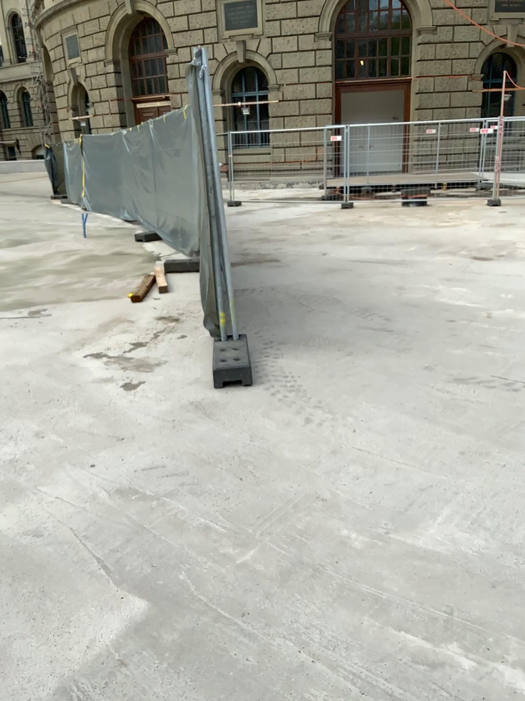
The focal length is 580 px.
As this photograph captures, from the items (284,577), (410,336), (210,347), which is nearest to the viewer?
(284,577)

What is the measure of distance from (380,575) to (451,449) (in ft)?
3.32

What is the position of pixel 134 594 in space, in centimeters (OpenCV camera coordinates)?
(-45, 84, 201)

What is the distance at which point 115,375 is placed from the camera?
393 centimetres

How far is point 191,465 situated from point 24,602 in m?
0.99

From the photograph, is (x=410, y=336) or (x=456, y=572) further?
(x=410, y=336)

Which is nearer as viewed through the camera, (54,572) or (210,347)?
(54,572)

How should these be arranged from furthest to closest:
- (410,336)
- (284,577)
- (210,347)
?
(410,336) > (210,347) > (284,577)

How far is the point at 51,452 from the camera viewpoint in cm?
297

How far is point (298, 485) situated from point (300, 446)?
0.35 m

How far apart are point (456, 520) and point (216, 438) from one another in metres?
1.27

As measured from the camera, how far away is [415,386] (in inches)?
143

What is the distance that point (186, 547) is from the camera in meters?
2.24

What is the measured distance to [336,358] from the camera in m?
4.11

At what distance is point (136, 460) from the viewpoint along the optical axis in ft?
9.39

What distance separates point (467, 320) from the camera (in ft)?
15.9

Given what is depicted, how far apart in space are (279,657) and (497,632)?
2.23 ft

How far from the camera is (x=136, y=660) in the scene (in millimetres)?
1751

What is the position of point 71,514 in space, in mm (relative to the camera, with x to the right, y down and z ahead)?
(-807, 696, 2451)

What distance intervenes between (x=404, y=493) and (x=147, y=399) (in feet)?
5.51

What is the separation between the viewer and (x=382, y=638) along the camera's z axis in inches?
70.7

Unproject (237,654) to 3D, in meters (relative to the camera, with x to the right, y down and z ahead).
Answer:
(-0.08, 0.92, 1.76)
